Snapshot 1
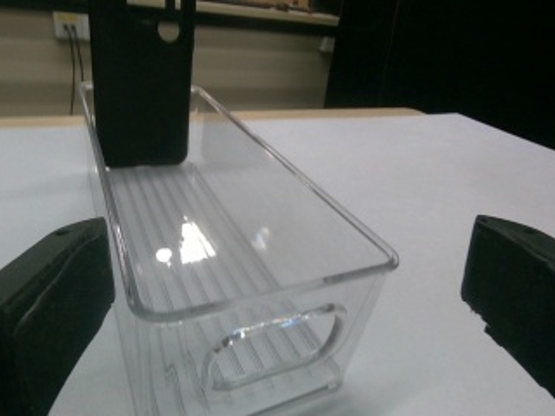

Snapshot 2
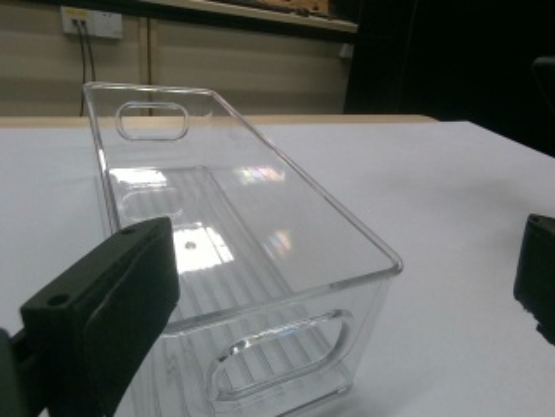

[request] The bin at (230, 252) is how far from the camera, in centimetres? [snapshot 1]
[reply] I'd say 25.5 cm.
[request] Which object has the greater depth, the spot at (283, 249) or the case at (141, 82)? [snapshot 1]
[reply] The case at (141, 82) is further.
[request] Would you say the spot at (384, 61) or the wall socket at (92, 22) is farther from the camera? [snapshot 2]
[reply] The spot at (384, 61) is deeper.
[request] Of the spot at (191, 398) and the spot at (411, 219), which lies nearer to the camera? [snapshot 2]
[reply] The spot at (191, 398) is the nearer one.
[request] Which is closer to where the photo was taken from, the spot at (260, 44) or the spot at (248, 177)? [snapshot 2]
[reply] The spot at (248, 177), it seems.
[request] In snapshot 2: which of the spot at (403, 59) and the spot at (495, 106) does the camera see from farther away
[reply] It's the spot at (403, 59).
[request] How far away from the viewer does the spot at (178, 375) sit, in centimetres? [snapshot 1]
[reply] Estimated at 12.5 cm.
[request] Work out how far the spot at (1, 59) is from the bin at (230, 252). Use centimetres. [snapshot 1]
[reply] roughly 136.5 cm
